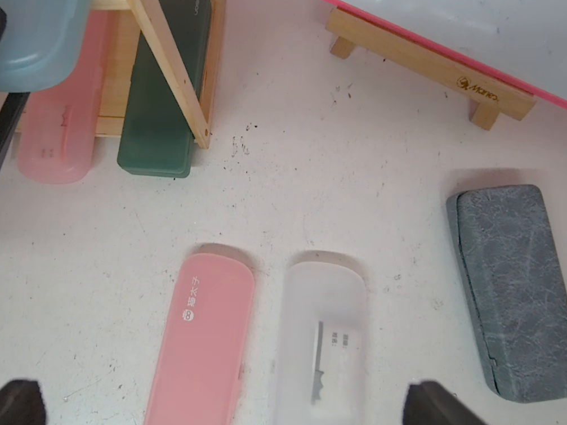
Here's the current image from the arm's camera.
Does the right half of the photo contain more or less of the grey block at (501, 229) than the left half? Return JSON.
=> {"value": "more"}
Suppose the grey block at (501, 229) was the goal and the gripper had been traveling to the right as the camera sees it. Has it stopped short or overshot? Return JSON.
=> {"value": "stopped short"}
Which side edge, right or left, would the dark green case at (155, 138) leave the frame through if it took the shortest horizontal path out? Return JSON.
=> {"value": "left"}
